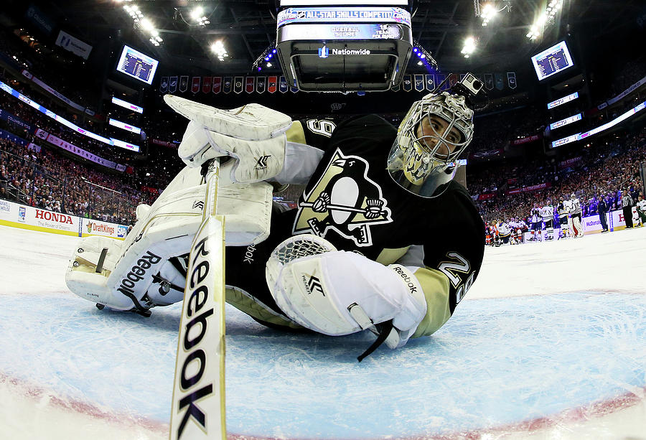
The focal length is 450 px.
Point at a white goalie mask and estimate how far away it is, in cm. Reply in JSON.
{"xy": [431, 143], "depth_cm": 130.0}
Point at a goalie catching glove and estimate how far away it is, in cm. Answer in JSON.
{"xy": [343, 290], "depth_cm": 98.5}
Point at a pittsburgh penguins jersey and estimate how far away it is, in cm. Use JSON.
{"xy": [370, 220], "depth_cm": 136.2}
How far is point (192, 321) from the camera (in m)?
0.684
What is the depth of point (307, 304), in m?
1.013
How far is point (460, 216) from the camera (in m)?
1.398
